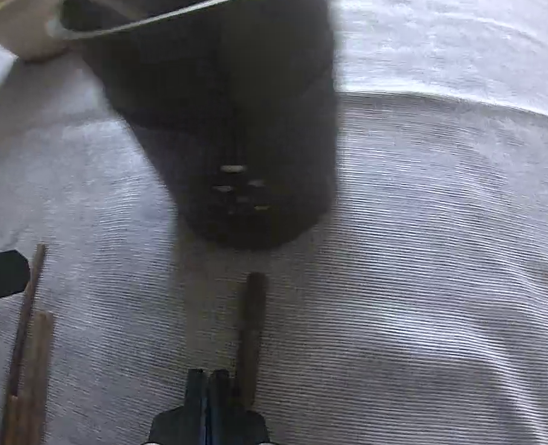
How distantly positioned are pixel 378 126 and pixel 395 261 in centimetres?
7.1

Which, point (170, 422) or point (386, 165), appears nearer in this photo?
point (170, 422)

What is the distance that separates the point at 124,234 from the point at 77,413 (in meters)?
0.08

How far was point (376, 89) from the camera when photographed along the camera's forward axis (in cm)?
18.9

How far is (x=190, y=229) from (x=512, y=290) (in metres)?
0.14

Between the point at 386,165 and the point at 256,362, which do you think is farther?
the point at 386,165

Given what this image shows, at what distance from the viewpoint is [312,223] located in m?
0.15

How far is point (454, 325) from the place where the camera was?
0.12 metres

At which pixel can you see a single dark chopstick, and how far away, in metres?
[251, 334], 0.130 metres

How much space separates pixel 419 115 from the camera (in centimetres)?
17.6

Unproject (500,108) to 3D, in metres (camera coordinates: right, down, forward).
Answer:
(0.130, -0.068, 0.175)

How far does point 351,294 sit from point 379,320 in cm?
1.4

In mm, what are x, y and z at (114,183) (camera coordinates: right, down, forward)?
(-80, -22, 178)

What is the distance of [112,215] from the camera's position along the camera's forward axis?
0.17 metres

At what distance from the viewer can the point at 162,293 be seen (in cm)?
14.3

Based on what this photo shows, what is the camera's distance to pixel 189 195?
0.12m

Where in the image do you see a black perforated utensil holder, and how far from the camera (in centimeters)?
(235,98), 8.5 centimeters

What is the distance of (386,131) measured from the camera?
0.17 m
